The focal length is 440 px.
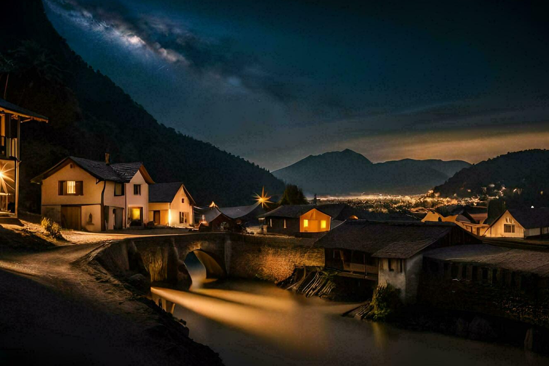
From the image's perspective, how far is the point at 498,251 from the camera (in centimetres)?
2511

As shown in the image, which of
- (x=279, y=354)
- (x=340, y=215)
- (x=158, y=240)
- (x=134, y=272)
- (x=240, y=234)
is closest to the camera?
(x=279, y=354)

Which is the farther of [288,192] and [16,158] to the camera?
[288,192]

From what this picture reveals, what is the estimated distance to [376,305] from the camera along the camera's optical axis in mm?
26061

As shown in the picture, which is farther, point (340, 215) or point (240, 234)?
point (340, 215)

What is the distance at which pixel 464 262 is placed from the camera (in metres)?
23.3

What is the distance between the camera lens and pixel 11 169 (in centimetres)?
2613

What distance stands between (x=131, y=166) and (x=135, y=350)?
36.5 meters

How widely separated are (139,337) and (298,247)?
2662cm

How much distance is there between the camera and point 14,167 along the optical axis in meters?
26.2

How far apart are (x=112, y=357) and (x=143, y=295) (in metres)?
7.13

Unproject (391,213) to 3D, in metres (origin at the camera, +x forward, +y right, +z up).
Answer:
(79.11, 21.04, -5.55)

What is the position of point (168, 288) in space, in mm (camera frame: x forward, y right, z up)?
(32789, -7942, -7928)

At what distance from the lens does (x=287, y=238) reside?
39.5m

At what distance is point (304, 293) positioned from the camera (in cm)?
3424

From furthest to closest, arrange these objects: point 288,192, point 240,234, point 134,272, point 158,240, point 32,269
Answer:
point 288,192, point 240,234, point 158,240, point 134,272, point 32,269

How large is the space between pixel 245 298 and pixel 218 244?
8.69 m

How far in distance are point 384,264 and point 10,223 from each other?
21501 millimetres

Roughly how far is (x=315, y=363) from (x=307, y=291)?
14.4 m

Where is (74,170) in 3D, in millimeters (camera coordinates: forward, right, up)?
(38850, -17918, 1091)

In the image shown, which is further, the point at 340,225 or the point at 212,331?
the point at 340,225

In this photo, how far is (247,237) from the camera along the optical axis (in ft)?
134

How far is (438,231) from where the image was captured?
27.6 m
